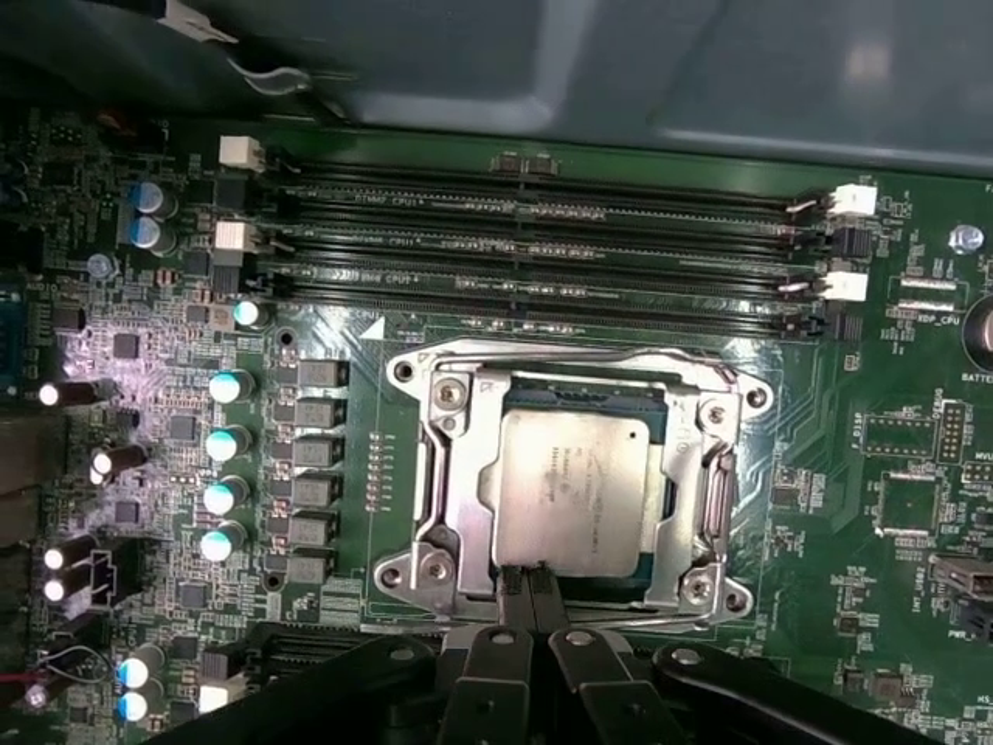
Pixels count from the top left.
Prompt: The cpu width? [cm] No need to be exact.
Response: Roughly 4 centimetres.

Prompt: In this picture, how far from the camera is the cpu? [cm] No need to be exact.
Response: Roughly 16 centimetres.

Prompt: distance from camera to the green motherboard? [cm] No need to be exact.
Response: Roughly 17 centimetres.

